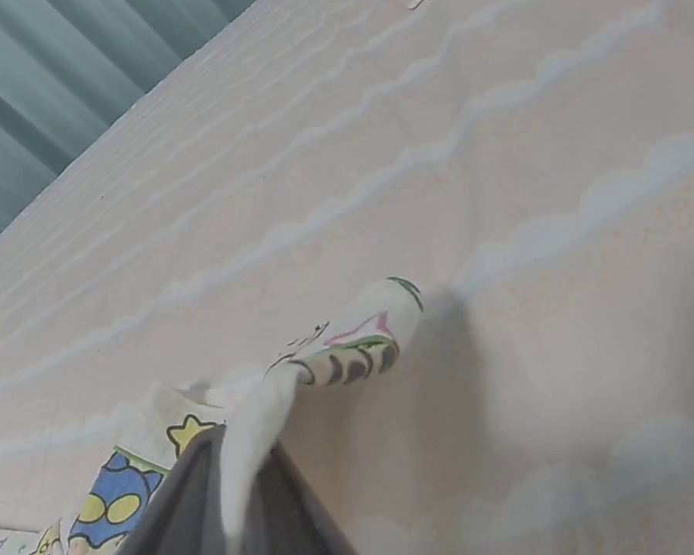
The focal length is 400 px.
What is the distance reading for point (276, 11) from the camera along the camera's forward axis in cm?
56.5

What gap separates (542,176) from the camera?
154 millimetres

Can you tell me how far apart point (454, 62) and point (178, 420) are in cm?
24.0

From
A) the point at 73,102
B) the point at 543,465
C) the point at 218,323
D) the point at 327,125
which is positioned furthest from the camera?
the point at 73,102

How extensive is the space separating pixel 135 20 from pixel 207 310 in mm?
1218

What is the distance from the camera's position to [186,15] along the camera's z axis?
997 mm

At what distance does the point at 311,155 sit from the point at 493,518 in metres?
0.21

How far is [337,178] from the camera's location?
0.22 m

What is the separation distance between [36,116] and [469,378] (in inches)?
60.61

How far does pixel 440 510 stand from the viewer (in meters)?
0.11

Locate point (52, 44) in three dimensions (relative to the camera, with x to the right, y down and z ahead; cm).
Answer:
(-90.2, -74.2, 90.2)

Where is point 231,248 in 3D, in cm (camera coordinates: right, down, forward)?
(-6.9, -1.7, 23.8)

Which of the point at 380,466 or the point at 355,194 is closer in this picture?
the point at 380,466

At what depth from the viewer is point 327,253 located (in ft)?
0.64

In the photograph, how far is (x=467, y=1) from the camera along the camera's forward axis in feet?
0.81

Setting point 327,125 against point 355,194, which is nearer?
point 355,194

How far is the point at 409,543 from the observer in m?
0.11

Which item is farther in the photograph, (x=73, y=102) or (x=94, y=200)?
(x=73, y=102)

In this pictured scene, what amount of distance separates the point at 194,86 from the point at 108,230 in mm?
327

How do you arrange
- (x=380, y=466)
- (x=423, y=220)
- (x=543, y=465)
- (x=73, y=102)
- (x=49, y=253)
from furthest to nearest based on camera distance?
(x=73, y=102)
(x=49, y=253)
(x=423, y=220)
(x=380, y=466)
(x=543, y=465)

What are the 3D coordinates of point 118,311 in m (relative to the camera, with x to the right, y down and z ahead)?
(-0.169, 0.030, 0.270)

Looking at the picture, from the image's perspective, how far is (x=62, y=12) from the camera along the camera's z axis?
85.2cm

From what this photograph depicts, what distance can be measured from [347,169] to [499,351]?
0.435ft
